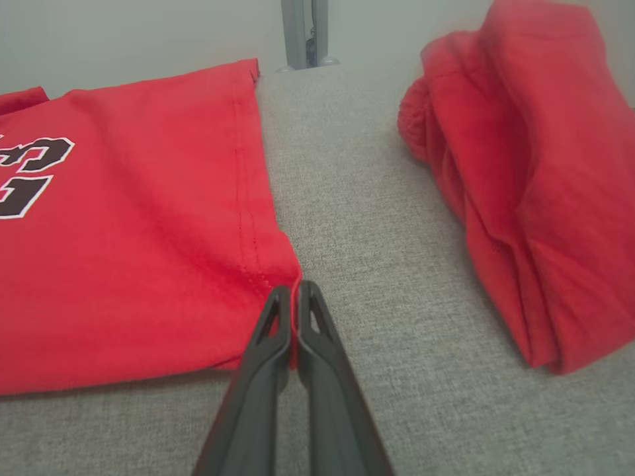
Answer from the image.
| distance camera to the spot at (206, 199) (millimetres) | 163 |
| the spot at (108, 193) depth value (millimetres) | 173 |
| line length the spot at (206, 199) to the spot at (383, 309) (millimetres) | 101 |
